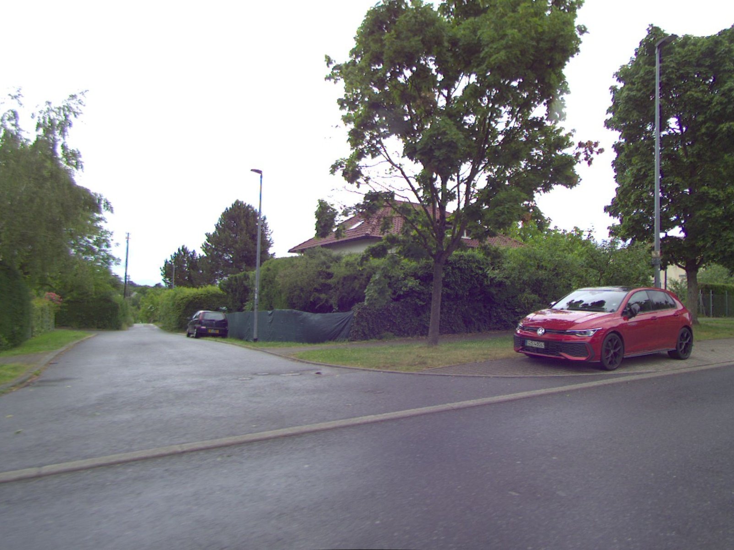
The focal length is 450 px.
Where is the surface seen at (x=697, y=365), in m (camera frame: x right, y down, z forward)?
(6.05, 1.59, 8.20)

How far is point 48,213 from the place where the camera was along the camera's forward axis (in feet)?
51.6

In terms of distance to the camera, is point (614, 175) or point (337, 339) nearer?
point (337, 339)

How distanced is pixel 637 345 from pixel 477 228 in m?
4.13

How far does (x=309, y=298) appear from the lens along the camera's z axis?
17.9 meters

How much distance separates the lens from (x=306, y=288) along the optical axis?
1676cm

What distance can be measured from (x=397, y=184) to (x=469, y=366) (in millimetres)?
5197

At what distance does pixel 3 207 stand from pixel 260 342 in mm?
9690

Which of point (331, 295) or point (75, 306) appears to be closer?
point (331, 295)

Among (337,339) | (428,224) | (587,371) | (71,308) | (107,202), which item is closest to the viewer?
(587,371)

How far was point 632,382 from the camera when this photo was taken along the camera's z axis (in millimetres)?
6739

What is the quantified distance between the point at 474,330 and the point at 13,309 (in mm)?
17167

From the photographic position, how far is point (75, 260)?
14.9m

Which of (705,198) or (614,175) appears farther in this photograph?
(614,175)

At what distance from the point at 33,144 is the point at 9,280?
5.91 m

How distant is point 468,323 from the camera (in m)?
17.0

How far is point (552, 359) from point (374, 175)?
6.29m

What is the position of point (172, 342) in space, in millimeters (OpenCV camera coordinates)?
(-6313, 2109, 14714)

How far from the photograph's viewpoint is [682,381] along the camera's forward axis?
6.95m

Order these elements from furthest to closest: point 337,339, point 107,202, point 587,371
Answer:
point 107,202, point 337,339, point 587,371

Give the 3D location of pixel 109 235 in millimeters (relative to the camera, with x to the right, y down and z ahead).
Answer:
(-23554, -3463, 41515)

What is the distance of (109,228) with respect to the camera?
40518 mm

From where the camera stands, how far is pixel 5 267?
57.2ft
